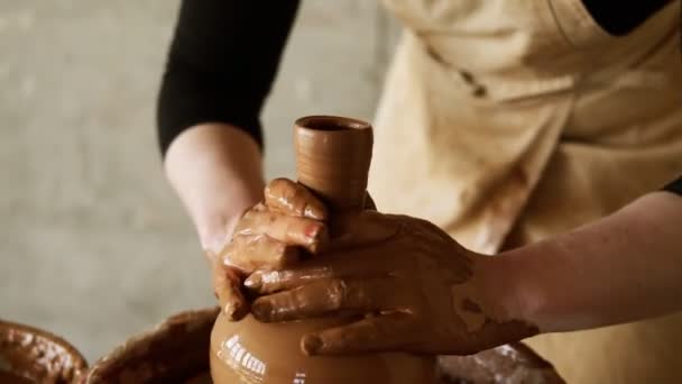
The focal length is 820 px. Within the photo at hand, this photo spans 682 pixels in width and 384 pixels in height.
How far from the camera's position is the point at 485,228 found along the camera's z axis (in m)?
1.24

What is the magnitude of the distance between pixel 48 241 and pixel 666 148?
5.94 feet

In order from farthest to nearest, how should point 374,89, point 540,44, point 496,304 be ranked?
point 374,89 > point 540,44 > point 496,304

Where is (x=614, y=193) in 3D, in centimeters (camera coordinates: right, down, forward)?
(40, 0, 121)

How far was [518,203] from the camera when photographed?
1.22 metres

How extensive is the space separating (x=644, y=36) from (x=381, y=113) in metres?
0.48

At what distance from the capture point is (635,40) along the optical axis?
115 centimetres

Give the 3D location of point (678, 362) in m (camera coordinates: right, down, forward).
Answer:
(0.46, 0.23, 1.11)

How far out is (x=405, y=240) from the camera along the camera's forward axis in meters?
0.75

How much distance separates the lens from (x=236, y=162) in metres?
1.21

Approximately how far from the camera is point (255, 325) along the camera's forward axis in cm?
77

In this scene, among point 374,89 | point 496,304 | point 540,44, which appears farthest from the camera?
point 374,89

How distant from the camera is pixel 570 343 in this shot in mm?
1124

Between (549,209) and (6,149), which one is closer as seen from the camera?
(549,209)

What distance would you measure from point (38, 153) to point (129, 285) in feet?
1.51

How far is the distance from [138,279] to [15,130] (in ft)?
1.79

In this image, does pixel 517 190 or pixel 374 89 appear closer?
pixel 517 190

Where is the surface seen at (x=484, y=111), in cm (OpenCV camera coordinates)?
(22, -12, 127)

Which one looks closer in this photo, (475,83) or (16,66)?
(475,83)

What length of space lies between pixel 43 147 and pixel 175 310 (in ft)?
1.96

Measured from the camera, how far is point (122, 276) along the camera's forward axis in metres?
2.40

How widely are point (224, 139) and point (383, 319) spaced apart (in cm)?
59

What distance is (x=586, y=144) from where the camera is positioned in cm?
124
